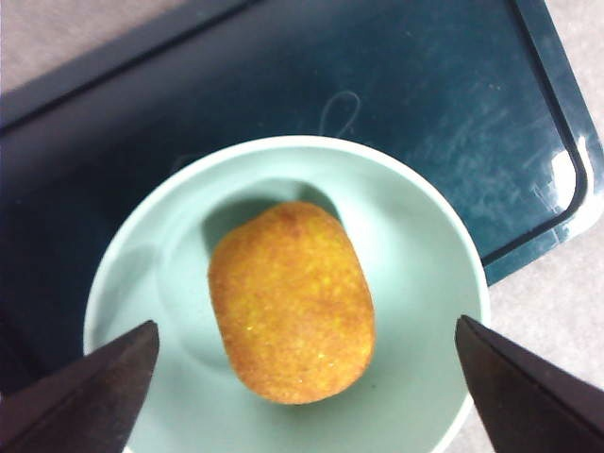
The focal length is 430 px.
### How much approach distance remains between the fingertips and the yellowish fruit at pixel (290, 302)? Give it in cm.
1.9 cm

